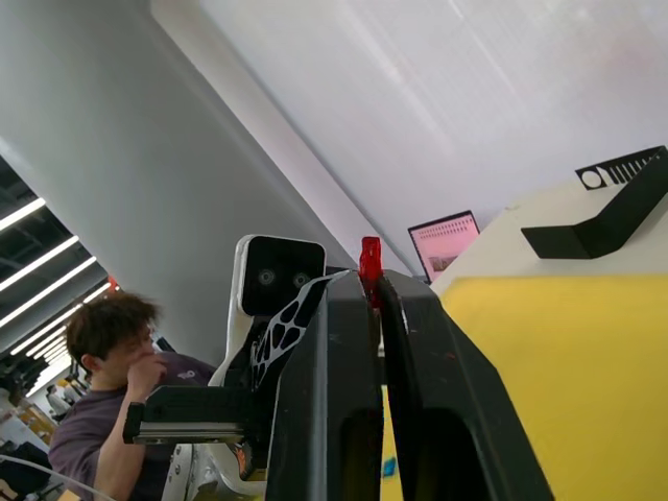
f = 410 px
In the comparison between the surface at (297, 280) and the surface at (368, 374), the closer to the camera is the surface at (368, 374).
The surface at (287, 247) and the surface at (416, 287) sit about 14 centimetres from each other.
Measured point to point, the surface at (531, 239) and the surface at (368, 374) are 66 centimetres apart.
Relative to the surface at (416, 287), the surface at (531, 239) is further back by 56 centimetres.
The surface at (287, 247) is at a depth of 21 centimetres.
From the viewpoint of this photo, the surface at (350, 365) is 6 centimetres away.
